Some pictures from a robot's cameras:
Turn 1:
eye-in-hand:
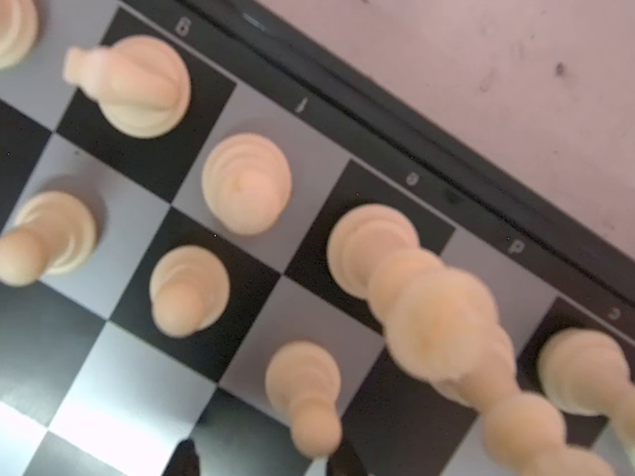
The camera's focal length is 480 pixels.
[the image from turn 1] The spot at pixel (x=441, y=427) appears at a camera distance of 11.8 centimetres.
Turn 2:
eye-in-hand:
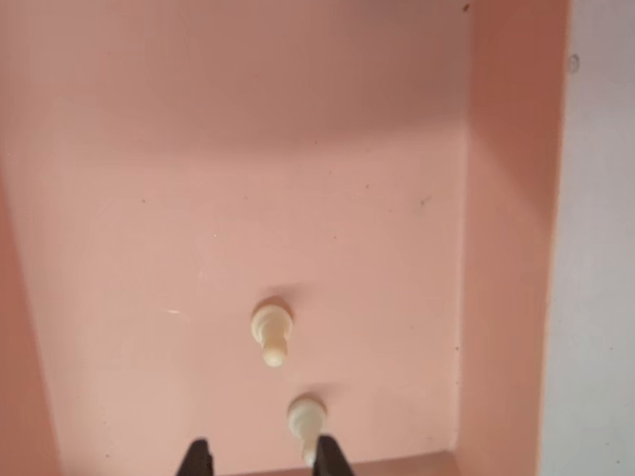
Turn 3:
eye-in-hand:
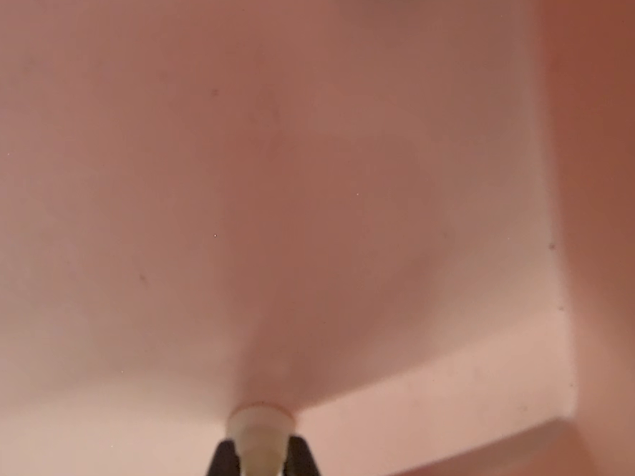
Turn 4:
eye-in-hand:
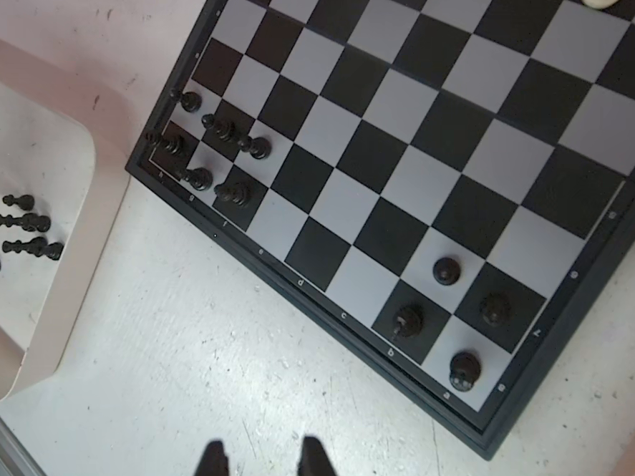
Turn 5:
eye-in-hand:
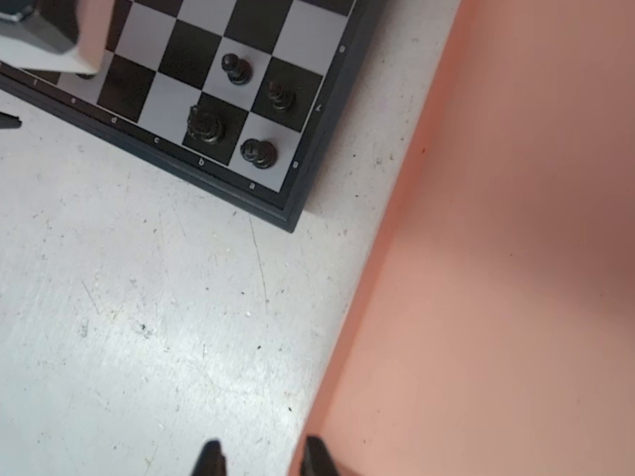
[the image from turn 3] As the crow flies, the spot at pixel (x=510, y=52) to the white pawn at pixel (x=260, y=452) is 8.2 centimetres.
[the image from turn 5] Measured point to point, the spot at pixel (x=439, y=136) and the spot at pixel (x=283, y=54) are 8.2 centimetres apart.
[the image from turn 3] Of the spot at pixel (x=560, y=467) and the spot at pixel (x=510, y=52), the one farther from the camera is the spot at pixel (x=560, y=467).
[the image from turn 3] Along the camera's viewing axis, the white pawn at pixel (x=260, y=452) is 9.9 centimetres out.
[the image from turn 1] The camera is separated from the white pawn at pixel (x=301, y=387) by 9.9 centimetres.
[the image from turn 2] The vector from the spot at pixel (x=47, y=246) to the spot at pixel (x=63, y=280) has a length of 1.3 centimetres.
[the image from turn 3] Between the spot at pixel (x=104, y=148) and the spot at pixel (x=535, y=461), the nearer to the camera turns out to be the spot at pixel (x=104, y=148).
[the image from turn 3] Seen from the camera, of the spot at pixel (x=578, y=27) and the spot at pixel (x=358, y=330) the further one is the spot at pixel (x=358, y=330).
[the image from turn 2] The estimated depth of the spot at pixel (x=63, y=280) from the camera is 17.3 centimetres.
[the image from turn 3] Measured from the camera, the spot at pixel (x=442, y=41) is 7.6 centimetres away.
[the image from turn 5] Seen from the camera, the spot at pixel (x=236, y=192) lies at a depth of 22.7 centimetres.
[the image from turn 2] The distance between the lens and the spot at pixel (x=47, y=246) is 16.8 centimetres.
